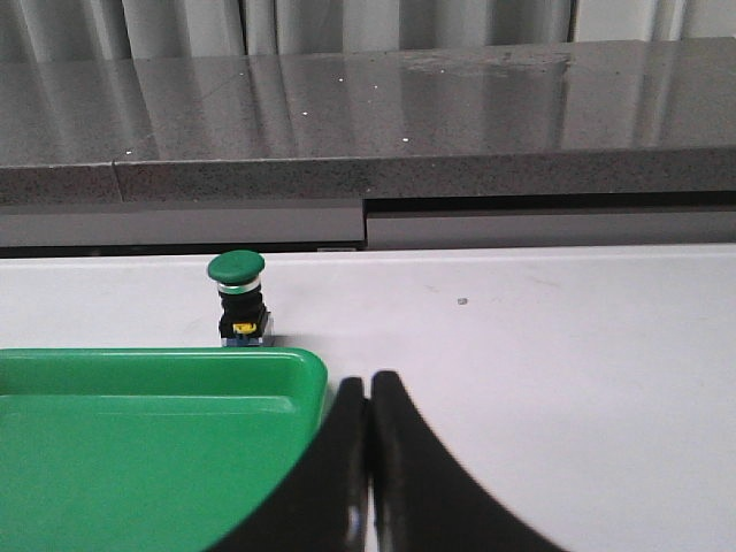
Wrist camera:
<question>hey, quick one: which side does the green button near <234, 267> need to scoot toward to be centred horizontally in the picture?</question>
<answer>Right</answer>
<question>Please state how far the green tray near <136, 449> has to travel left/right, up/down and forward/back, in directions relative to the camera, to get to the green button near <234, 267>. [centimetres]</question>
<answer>Right: 5 cm / up: 11 cm / forward: 4 cm</answer>
